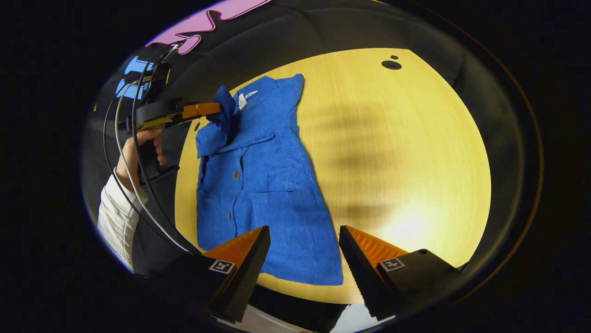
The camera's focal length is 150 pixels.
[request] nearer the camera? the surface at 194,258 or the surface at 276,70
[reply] surface at 194,258
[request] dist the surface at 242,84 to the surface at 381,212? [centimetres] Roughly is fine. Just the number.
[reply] 68
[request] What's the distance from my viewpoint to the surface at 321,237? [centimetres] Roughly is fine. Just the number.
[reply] 22
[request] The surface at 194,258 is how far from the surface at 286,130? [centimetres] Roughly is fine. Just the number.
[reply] 28
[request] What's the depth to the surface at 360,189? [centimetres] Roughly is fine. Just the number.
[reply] 22
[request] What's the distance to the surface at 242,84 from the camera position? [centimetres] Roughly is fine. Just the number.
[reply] 50
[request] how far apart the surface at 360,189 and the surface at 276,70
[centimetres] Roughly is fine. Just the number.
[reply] 52
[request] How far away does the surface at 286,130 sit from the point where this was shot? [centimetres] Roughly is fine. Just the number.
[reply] 29
